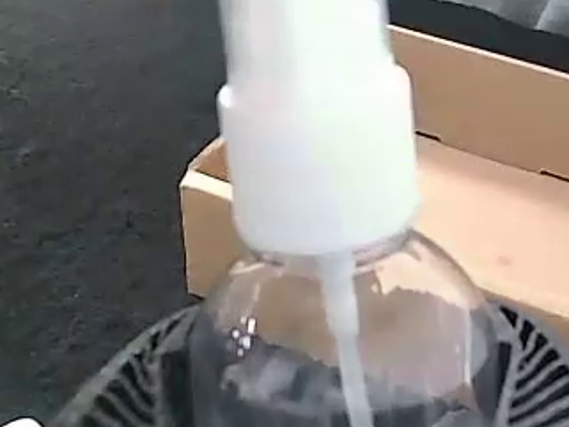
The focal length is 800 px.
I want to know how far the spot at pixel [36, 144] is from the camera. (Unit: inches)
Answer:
14.8 inches from the camera.
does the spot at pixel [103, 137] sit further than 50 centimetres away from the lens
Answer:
no
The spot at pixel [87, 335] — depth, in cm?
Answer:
It's 28.4 centimetres away.
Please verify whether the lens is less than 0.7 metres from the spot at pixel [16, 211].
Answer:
yes
